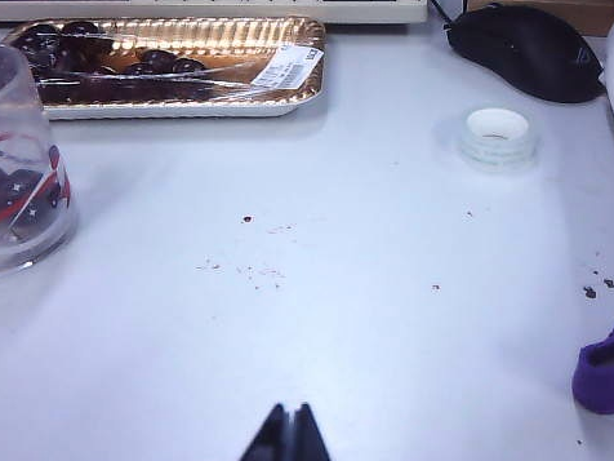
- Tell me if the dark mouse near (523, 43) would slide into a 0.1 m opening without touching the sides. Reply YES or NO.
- YES
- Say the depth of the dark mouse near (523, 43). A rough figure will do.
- Roughly 16 in
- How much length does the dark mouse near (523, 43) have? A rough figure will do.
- Roughly 5 in
